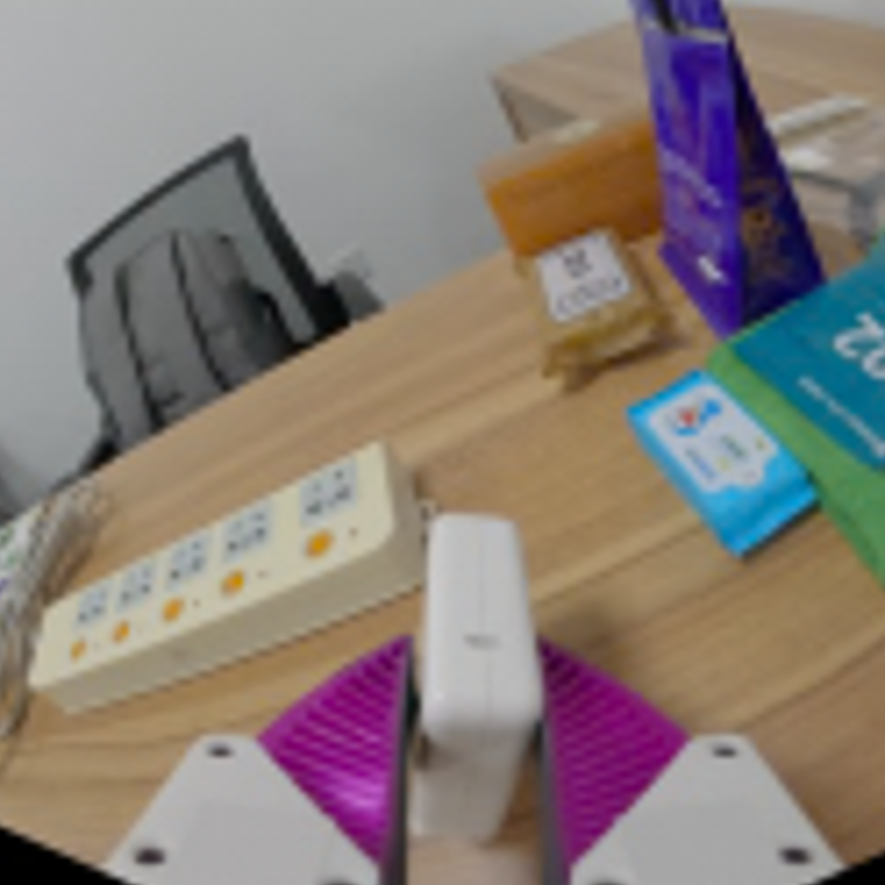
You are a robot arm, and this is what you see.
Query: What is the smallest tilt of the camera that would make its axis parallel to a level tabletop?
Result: 38 degrees
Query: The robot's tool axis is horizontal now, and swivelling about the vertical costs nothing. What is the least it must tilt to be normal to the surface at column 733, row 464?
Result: 89 degrees
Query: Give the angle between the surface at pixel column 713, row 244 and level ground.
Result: 77 degrees
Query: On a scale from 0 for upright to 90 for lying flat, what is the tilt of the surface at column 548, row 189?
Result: 10 degrees
